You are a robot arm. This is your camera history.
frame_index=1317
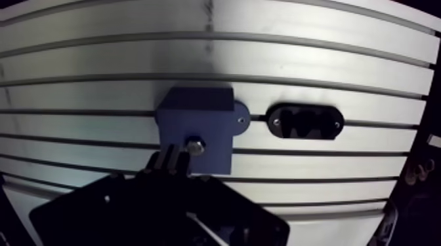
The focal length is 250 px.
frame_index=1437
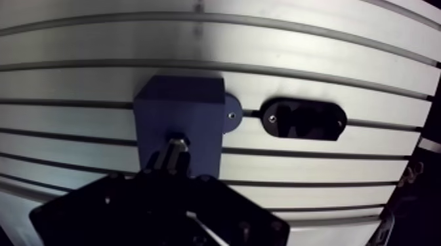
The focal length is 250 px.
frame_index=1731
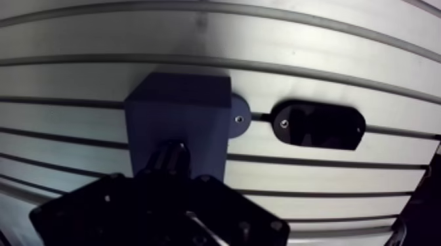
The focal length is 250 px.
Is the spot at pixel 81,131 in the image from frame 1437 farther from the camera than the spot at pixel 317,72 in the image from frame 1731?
yes
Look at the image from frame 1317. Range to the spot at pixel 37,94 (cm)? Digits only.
30.7
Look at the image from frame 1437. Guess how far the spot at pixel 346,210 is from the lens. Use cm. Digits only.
35.3
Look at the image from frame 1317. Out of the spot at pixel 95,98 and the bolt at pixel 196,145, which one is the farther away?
spot at pixel 95,98
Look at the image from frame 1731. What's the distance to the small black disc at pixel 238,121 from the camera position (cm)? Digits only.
23.7
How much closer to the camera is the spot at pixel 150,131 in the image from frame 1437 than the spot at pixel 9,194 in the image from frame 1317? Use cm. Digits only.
19.8
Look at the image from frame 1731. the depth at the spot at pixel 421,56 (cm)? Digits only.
19.7
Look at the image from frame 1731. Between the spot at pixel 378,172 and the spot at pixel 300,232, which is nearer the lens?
spot at pixel 378,172
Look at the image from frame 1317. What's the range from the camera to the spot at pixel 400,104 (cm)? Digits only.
29.0
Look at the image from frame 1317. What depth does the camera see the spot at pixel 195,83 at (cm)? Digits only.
29.5
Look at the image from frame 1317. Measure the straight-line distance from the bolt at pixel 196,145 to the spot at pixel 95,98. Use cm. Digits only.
16.6
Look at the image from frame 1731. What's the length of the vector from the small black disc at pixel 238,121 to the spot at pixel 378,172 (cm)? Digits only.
20.0
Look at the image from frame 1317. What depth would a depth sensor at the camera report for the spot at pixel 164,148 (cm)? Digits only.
17.0
